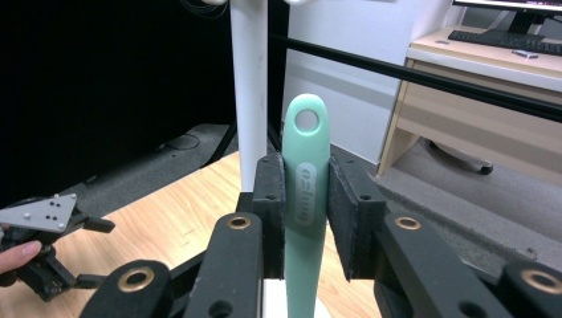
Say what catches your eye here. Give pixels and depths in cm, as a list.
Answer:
- keyboard (506,39): 124.4 cm

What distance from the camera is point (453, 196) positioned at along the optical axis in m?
1.508

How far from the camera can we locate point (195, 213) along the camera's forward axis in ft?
1.865

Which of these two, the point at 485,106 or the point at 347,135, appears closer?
the point at 485,106

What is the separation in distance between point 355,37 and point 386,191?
0.795 metres

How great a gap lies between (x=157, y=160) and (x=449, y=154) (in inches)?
68.87

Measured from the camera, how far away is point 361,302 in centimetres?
43.1

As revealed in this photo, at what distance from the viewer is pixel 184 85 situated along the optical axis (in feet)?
5.361

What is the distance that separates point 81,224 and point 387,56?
130.8cm

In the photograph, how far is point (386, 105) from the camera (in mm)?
1417

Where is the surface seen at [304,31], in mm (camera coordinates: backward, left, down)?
(-1551, -132, -696)

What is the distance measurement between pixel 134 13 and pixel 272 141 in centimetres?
87.6

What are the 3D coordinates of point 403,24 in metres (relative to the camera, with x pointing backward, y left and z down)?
(-1.205, -0.522, -0.571)

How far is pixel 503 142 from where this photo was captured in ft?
3.849

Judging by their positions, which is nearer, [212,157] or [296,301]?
[296,301]

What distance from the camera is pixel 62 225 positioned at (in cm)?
35.3

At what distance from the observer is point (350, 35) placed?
4.536ft

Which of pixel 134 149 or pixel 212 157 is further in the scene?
pixel 212 157
